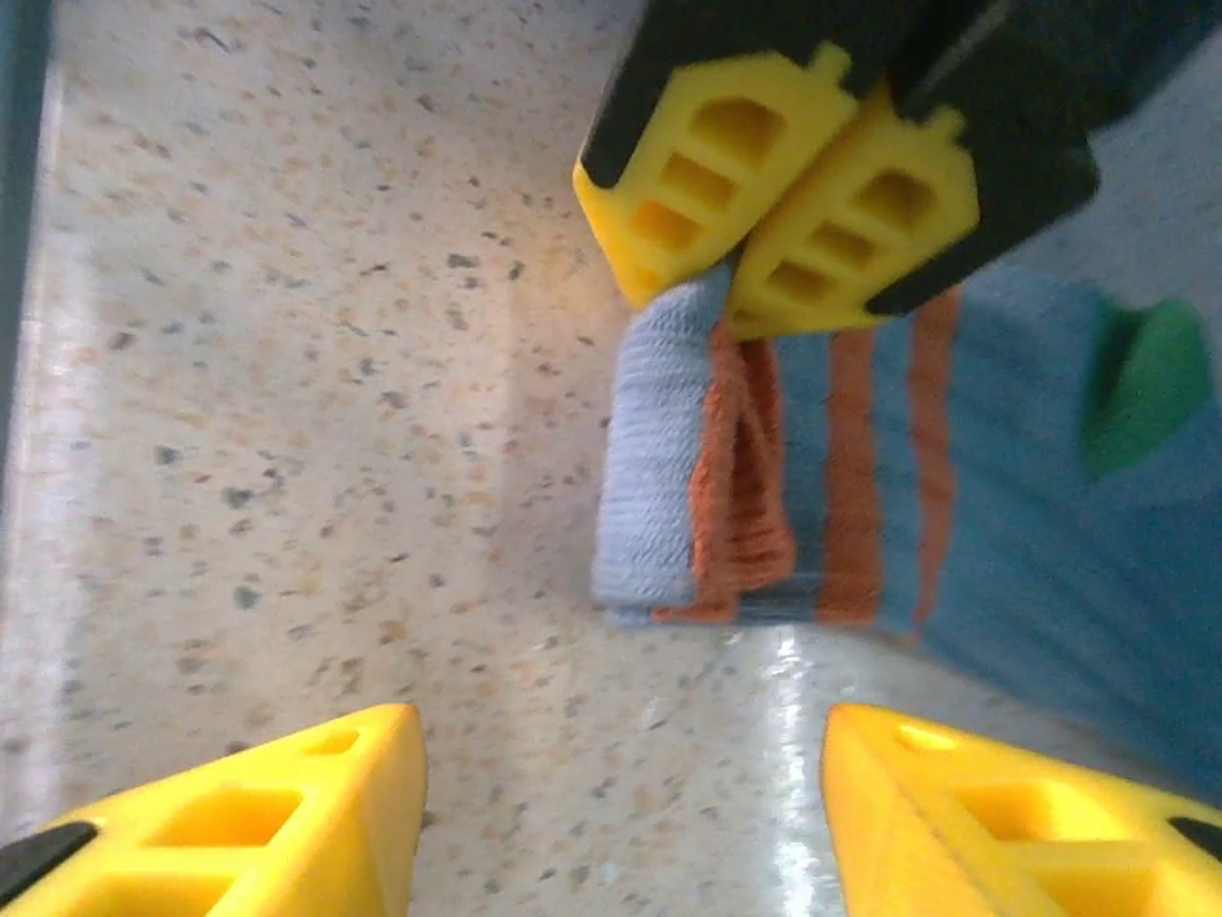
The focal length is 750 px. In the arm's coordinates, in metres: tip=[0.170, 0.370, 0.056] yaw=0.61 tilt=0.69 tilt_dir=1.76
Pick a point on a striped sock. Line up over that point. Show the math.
Striped sock: at (766, 514)
Where the gripper would land: (544, 696)
Gap right in the image ≈ 0.034 m
Gap up in the image ≈ 0.031 m
Image right, in the arm's axes = (cos(yaw), sin(yaw)) = (cos(0.61), sin(0.61)) = (0.820, 0.573)
Image up, in the arm's axes = (-sin(yaw), cos(yaw)) = (-0.573, 0.820)
Move = gap right · image right + gap up · image up = 0.034 · (0.820, 0.573) + 0.031 · (-0.573, 0.820) = (0.010, 0.045) m
Goal = tip + move = (0.170, 0.370) + (0.010, 0.045) = (0.180, 0.415) m
Length of the move = √(0.010² + 0.045²) = 0.046 m
Lined up before moving (within 0.02 m)? 0.046 ≥ 0.02, so no
